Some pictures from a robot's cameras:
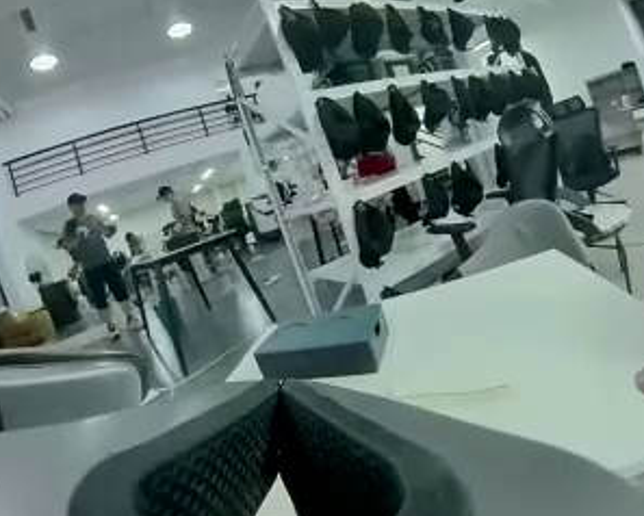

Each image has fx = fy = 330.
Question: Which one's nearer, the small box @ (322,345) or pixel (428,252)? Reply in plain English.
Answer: That's the small box @ (322,345).

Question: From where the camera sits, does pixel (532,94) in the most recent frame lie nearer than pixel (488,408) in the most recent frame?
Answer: Nope

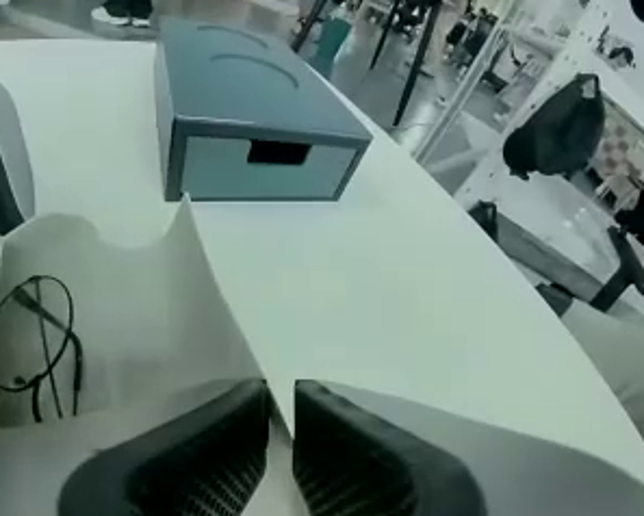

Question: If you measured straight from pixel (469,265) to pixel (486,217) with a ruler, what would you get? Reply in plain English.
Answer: 0.54 meters or so.

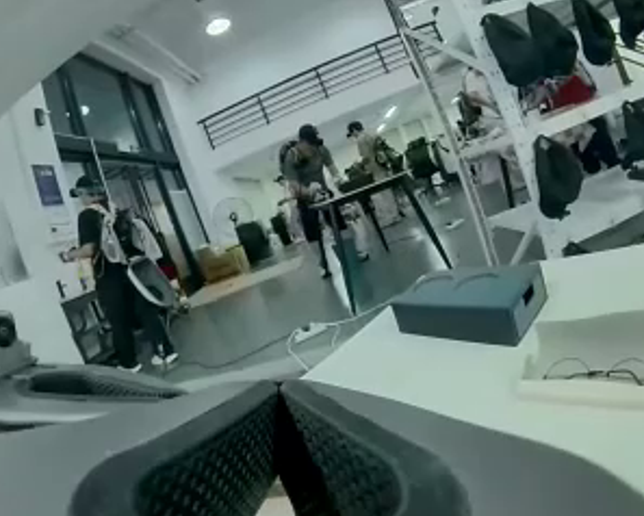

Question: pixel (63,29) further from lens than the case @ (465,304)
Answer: Yep

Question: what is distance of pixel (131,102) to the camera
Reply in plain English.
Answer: Close to 4.95 meters.

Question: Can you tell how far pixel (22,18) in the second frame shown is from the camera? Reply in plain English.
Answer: It's about 1.25 meters away.

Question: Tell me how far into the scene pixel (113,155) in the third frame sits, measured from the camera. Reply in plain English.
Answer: I'd estimate 4.11 meters.

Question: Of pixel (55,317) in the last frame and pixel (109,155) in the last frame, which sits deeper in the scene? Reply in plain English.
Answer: Pixel (109,155) in the last frame, I'd say.

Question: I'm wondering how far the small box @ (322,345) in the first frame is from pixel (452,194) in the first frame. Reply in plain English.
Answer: They're about 1.21 meters apart.

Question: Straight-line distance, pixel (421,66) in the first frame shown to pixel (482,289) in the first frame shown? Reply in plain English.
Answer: Approximately 1.59 meters.

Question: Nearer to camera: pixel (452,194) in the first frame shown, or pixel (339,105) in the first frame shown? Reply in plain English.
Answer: Pixel (339,105) in the first frame shown.

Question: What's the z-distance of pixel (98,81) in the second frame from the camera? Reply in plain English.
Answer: About 0.28 meters from the camera.

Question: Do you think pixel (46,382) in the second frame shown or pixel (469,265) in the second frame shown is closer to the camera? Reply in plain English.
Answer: Pixel (46,382) in the second frame shown, it seems.

